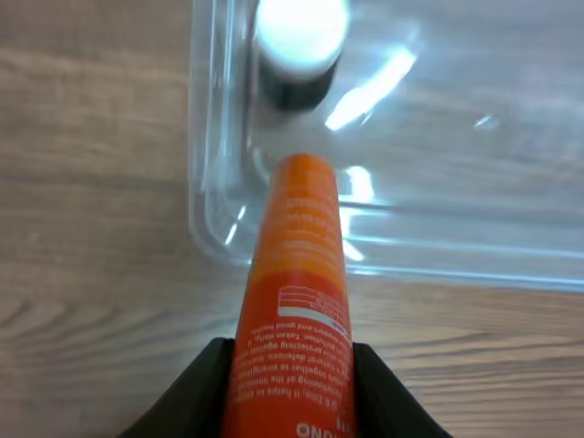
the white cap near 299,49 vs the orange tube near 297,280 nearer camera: orange tube
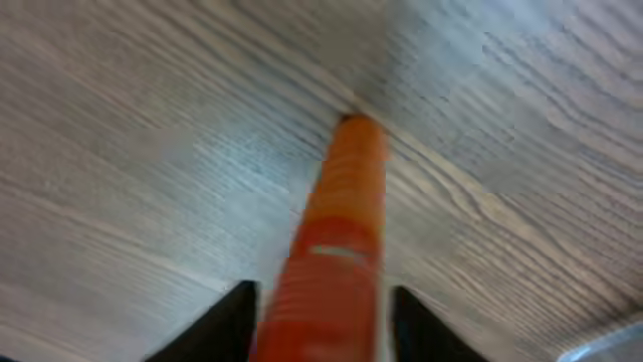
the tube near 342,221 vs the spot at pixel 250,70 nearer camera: tube near 342,221
